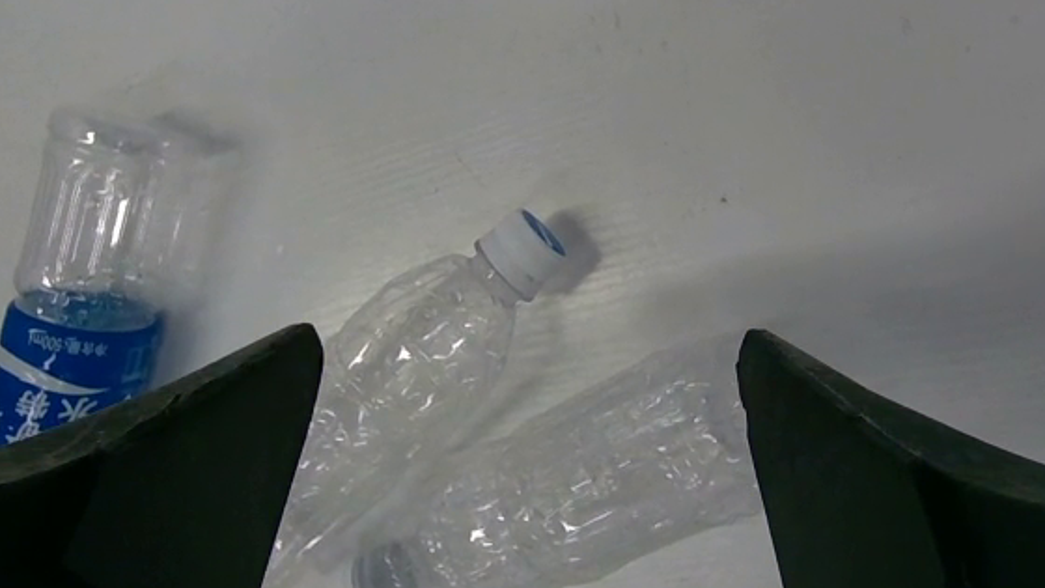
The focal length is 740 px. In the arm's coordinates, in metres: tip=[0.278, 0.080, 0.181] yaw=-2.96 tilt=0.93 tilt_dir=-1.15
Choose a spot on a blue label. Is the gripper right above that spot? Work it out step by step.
Blue label: at (58, 374)
Where the gripper would land: (666, 308)
Gap right in the picture ≈ -0.254 m
Gap up in the picture ≈ -0.030 m
Picture right, in the arm's axes = (cos(yaw), sin(yaw)) = (cos(-2.96), sin(-2.96)) = (-0.984, -0.181)
Picture up, in the arm's axes = (-sin(yaw), cos(yaw)) = (0.181, -0.984)
Move = gap right · picture right + gap up · picture up = -0.254 · (-0.984, -0.181) + (-0.030) · (0.181, -0.984) = (0.245, 0.075) m
Goal = tip + move = (0.278, 0.080) + (0.245, 0.075) = (0.523, 0.155) m
Distance to move = √(0.245² + 0.075²) = 0.256 m
Lined up (within 0.02 m)? 0.256 ≥ 0.02, so no
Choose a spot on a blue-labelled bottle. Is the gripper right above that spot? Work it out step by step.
Blue-labelled bottle: at (103, 247)
Where the gripper would land: (666, 308)
Gap right in the picture ≈ -0.254 m
Gap up in the picture ≈ 0.026 m
Picture right, in the arm's axes = (cos(yaw), sin(yaw)) = (cos(-2.96), sin(-2.96)) = (-0.984, -0.181)
Picture up, in the arm's axes = (-sin(yaw), cos(yaw)) = (0.181, -0.984)
Move = gap right · picture right + gap up · picture up = -0.254 · (-0.984, -0.181) + 0.026 · (0.181, -0.984) = (0.255, 0.020) m
Goal = tip + move = (0.278, 0.080) + (0.255, 0.020) = (0.533, 0.100) m
Distance to move = √(0.255² + 0.020²) = 0.256 m
Lined up (within 0.02 m)? 0.256 ≥ 0.02, so no
